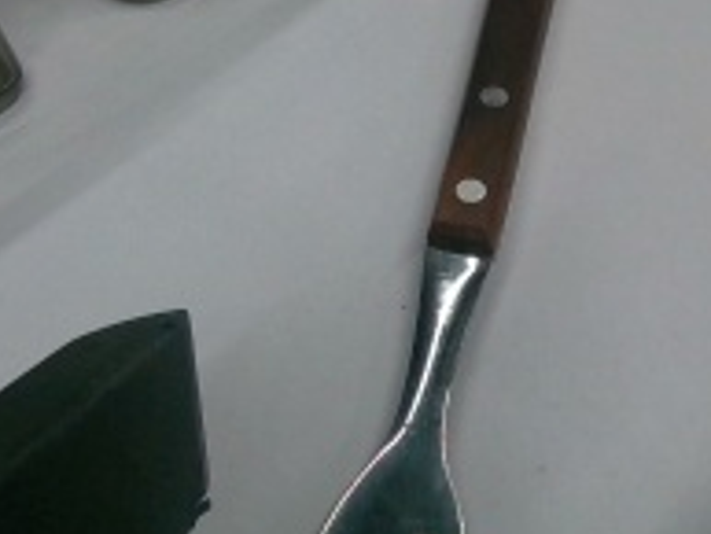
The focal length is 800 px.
### Work out which of the point at (473, 230) and the point at (679, 64) is closer to the camera.
The point at (473, 230).

### Measured from the camera, is the point at (163, 281) farther than the point at (484, 425)?
Yes.

### Estimate the camera's range to the fork seen at (473, 285).
14.7 centimeters.

